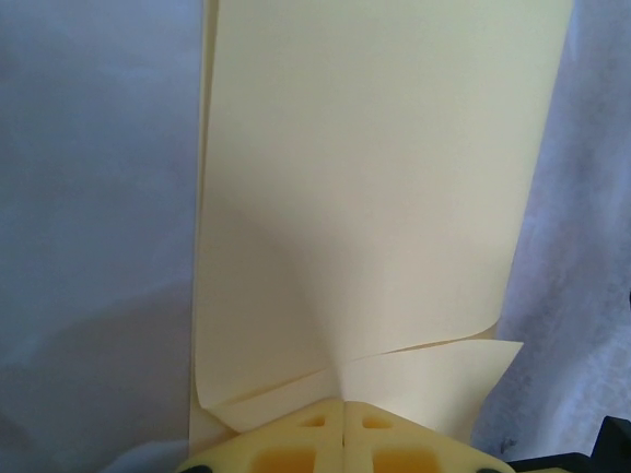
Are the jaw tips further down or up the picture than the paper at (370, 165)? The jaw tips are further down in the picture.
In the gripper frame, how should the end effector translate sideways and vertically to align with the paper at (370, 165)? It's 0.2in right and 2.1in up.
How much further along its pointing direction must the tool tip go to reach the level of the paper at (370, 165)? 0.4in or so.
